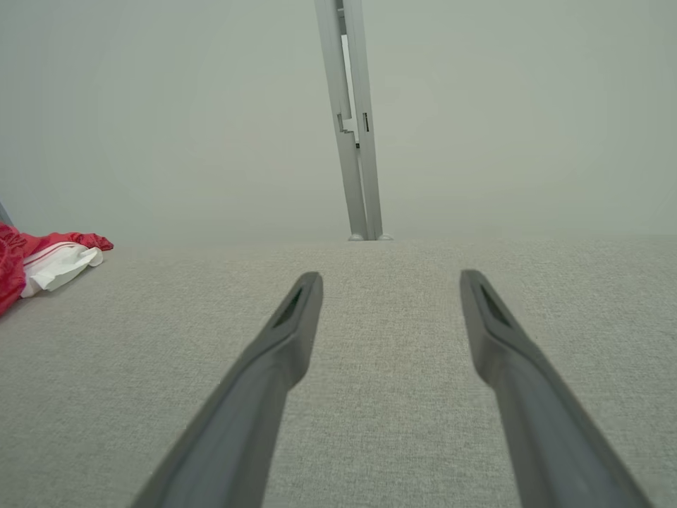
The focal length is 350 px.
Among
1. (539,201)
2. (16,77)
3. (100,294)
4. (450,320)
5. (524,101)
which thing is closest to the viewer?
(450,320)

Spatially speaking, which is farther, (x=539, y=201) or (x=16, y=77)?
(x=16, y=77)

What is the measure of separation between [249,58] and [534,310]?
2.230 ft

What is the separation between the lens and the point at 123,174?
884 millimetres

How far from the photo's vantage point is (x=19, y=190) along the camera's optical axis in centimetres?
98.6

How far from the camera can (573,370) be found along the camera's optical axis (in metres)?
0.231

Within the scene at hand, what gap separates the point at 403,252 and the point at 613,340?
236mm

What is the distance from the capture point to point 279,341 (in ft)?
0.272

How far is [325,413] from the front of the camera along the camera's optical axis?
9.31 inches

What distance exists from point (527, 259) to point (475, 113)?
373 mm

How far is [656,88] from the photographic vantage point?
529 millimetres

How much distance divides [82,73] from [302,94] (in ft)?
1.624

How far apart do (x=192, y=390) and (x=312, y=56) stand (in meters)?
0.615

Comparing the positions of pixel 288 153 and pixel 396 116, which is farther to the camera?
pixel 288 153

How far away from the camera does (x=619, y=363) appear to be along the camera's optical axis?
229 millimetres

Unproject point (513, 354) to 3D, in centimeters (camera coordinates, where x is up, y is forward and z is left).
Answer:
(-2.2, 7.3, -3.9)

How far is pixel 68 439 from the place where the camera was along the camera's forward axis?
0.257m

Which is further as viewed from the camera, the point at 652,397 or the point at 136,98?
the point at 136,98

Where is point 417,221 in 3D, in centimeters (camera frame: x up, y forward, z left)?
(7.0, 75.3, -17.6)

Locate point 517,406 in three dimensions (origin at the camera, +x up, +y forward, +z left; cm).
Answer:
(-3.0, 6.5, -3.5)

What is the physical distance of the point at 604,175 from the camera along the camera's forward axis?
2.011 ft

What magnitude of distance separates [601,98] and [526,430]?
2.388 ft

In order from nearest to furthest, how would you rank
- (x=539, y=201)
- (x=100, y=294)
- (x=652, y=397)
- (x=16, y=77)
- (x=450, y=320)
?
(x=652, y=397) → (x=450, y=320) → (x=100, y=294) → (x=539, y=201) → (x=16, y=77)
